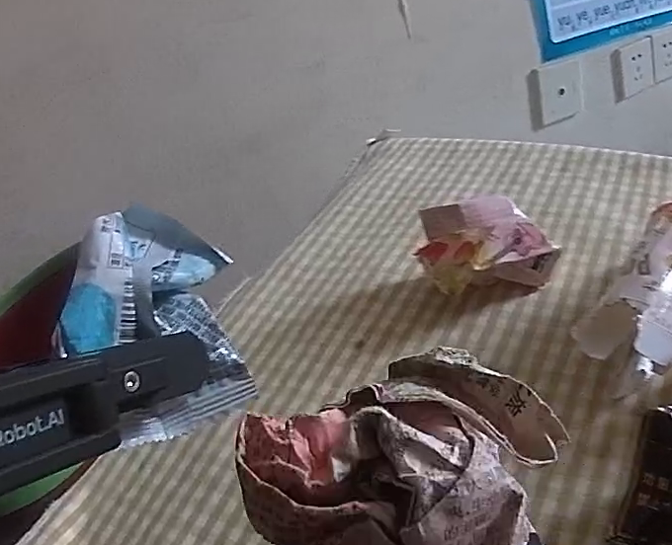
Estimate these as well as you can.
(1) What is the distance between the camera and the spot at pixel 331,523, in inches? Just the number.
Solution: 3.8
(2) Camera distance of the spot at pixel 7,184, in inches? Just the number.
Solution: 21.0
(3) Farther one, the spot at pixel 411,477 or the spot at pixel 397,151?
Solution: spot at pixel 397,151
